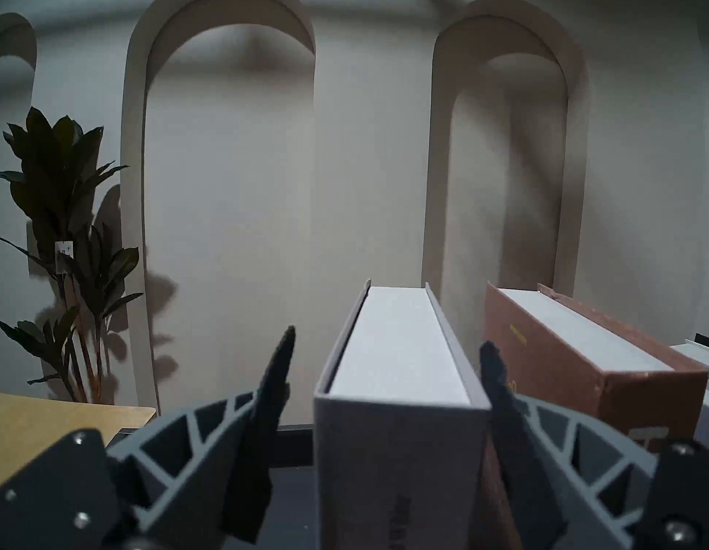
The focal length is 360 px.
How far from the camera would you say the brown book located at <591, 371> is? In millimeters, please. 102 mm.
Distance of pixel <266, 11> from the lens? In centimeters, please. 154.8 cm.
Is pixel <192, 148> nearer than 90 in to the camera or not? Yes.
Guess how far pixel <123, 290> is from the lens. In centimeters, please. 151.4 cm.
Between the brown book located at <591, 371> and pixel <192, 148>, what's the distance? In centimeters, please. 182.9 cm.
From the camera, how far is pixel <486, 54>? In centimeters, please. 164.4 cm.
